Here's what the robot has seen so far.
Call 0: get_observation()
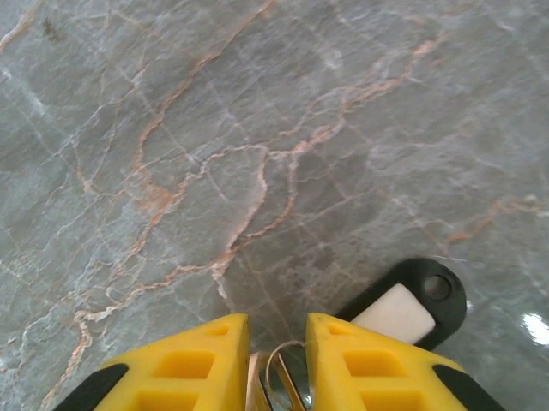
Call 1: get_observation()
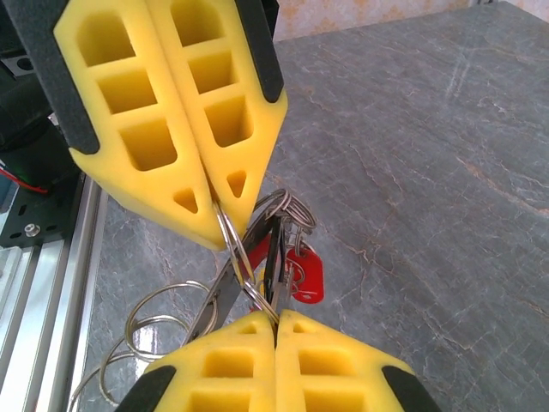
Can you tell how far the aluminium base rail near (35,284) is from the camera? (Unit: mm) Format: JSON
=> {"answer_mm": 308}
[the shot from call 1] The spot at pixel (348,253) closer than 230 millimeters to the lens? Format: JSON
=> {"answer": false}
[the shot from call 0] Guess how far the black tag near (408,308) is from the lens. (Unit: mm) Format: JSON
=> {"answer_mm": 90}
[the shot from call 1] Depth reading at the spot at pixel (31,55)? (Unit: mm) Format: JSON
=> {"answer_mm": 68}
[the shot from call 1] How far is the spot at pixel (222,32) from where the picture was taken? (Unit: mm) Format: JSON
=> {"answer_mm": 80}
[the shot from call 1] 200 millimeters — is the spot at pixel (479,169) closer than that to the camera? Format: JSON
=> {"answer": false}
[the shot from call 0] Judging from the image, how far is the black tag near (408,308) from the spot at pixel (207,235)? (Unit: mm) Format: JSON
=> {"answer_mm": 60}
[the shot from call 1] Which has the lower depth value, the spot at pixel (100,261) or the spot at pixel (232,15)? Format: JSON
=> {"answer": "spot at pixel (232,15)"}
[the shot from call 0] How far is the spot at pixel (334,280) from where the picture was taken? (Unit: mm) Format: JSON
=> {"answer_mm": 95}
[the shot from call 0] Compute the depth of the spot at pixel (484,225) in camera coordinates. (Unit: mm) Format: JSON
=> {"answer_mm": 90}
